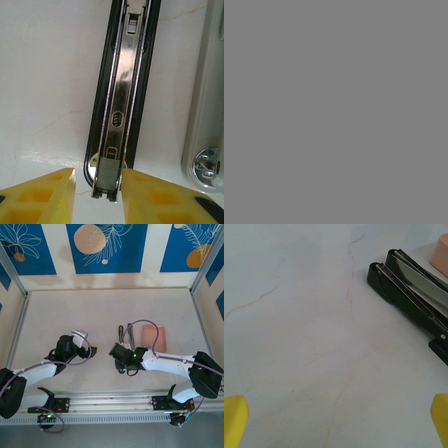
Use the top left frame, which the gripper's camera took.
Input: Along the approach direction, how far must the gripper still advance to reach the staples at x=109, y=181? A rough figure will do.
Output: 1 cm
